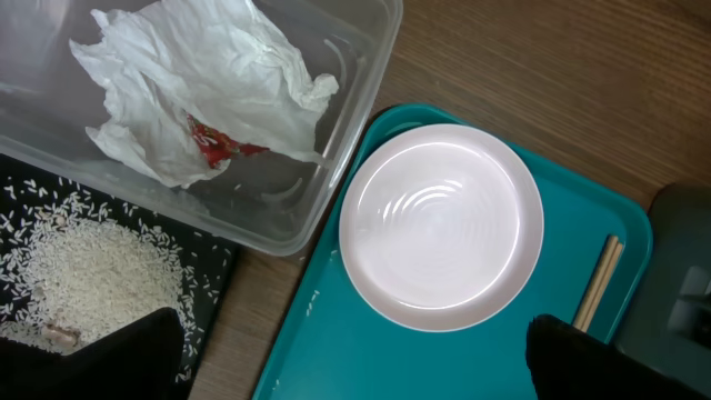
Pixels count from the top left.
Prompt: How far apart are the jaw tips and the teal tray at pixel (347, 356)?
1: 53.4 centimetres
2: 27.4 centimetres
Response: 2

